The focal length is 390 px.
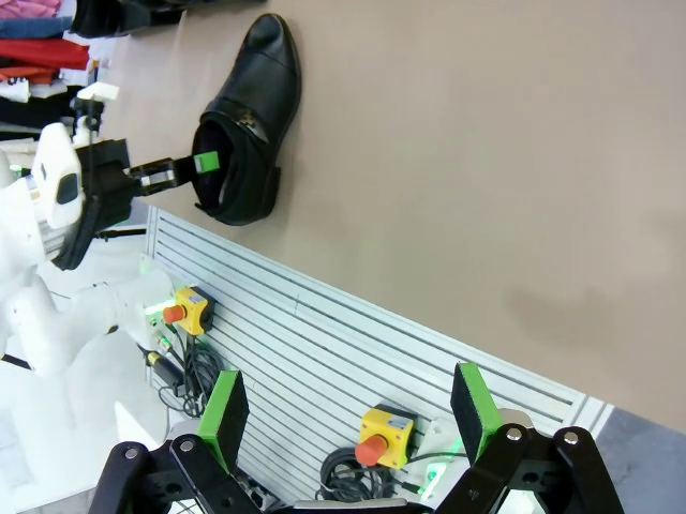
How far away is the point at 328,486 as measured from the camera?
2.129 feet

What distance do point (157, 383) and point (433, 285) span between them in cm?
91.6

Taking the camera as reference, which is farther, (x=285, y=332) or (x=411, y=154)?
(x=285, y=332)

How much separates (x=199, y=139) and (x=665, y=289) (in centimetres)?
51.9

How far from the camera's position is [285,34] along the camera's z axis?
0.417 meters

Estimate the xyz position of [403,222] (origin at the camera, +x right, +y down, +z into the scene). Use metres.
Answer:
(0.064, -0.044, 0.402)

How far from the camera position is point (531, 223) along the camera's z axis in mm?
331

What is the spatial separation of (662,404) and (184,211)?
2.305 ft

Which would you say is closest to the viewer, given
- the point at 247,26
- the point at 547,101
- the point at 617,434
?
the point at 547,101

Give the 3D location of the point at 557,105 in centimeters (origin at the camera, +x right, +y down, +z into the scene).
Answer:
(19.8, -14.5, 29.9)

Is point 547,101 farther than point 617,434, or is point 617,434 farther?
point 617,434

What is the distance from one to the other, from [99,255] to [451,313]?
106.2cm

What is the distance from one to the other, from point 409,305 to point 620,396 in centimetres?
24.5

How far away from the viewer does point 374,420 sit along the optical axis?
56.2 cm

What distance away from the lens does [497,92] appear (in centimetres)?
32.8

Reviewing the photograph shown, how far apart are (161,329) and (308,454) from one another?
44.0cm

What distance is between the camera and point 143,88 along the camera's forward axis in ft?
2.137

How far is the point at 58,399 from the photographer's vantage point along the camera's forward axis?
3.722ft

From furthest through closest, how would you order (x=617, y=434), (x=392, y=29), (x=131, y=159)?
(x=617, y=434) > (x=131, y=159) > (x=392, y=29)

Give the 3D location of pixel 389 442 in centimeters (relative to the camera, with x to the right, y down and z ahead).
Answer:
(7.2, 26.9, 54.0)

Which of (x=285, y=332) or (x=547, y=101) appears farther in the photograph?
(x=285, y=332)

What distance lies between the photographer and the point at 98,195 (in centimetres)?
31.4

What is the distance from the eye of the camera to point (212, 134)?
425 mm
